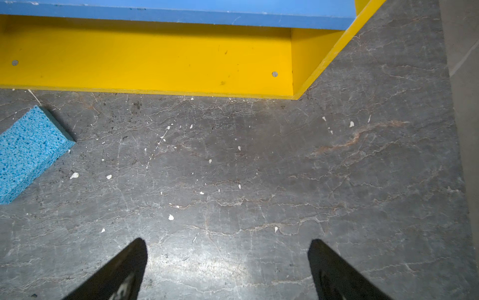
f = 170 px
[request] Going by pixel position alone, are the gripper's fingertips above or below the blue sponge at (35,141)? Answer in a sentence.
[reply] In the photo, the gripper's fingertips are below the blue sponge at (35,141).
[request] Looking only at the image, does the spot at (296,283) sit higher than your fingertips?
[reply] No.
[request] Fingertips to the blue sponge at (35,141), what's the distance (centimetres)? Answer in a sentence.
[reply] Right now, the blue sponge at (35,141) is 32.8 cm from the gripper tips.
